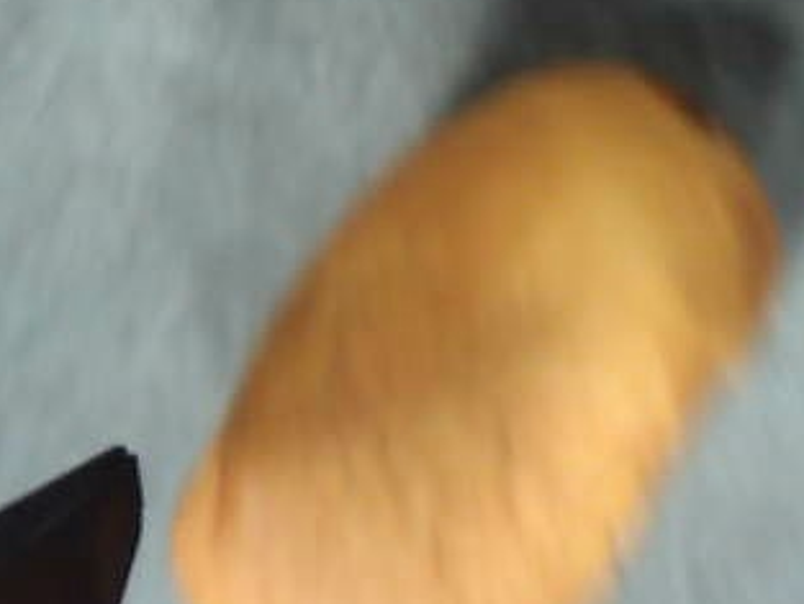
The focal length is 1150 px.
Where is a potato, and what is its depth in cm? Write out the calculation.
Location: (484, 391)
Opposite edges: (291, 293), (646, 505)
Size in pixels = √((646 − 291)² + (505 − 293)²) = 413 px
Physical size ≈ 4.7 cm
Distance = focal length × physical size ÷ size in pixels = 1150 × 4.7 ÷ 413 = 13.1 cm
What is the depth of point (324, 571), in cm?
13.0
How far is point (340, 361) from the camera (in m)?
0.126
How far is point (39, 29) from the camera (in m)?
0.166
